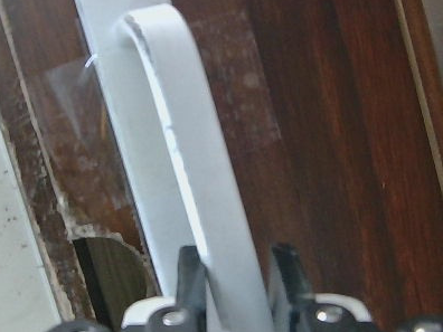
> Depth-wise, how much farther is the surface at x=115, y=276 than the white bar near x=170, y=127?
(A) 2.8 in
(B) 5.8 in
(A) 2.8 in
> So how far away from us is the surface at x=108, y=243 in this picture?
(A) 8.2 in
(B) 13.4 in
(A) 8.2 in
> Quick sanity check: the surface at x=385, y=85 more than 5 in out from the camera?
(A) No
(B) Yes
(B) Yes
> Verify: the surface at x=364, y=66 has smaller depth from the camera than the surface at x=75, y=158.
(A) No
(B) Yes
(A) No
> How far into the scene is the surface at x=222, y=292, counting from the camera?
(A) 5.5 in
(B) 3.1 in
(A) 5.5 in
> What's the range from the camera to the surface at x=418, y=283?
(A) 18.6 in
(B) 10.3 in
(B) 10.3 in
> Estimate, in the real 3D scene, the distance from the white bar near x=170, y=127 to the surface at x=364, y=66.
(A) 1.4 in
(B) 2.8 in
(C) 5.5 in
(C) 5.5 in
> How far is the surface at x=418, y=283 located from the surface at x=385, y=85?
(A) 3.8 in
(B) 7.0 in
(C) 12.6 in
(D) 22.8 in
(A) 3.8 in
